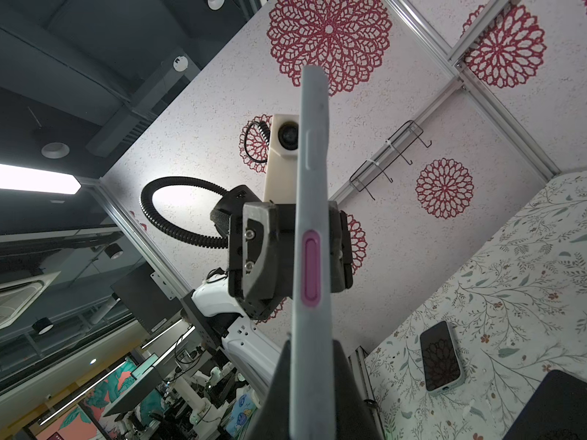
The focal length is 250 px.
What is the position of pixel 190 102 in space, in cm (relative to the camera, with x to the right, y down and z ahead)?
(-32.3, -35.1, 80.4)

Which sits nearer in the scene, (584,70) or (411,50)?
(584,70)

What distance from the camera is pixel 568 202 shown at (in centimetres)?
49.3

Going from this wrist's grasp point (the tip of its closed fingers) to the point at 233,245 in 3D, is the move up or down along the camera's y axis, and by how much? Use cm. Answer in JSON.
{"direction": "up", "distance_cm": 2.9}

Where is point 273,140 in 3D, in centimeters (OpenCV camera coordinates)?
(-1.7, -6.4, 21.4)

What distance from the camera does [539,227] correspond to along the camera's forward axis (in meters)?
0.506

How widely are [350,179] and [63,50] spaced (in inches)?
107.31

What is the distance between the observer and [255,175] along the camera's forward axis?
0.777m

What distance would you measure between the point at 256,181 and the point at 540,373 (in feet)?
2.357

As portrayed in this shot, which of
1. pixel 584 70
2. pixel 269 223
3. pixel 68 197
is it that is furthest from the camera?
pixel 68 197

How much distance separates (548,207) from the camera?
1.747ft

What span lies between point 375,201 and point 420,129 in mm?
234

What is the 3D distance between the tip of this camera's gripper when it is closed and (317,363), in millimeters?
38

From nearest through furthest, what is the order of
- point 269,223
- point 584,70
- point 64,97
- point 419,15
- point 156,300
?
point 269,223
point 584,70
point 419,15
point 156,300
point 64,97

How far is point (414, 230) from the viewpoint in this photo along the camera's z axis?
718 mm

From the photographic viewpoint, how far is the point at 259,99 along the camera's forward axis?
2.531ft

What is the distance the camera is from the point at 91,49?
2338 mm

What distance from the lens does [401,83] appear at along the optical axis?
711mm

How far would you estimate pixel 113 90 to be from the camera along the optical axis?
95.95 inches

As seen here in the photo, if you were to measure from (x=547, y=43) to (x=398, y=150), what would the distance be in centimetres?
36.1

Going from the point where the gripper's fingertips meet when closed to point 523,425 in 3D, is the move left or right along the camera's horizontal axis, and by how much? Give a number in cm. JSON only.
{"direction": "right", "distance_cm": 27.3}

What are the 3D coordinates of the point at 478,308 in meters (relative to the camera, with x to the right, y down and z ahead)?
(0.382, 0.171, 0.479)

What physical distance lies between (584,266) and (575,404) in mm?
230

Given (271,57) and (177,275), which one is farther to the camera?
(177,275)

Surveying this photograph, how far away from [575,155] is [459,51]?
389 millimetres

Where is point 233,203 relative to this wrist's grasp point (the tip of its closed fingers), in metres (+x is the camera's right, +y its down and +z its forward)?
(-0.072, -0.066, 0.181)
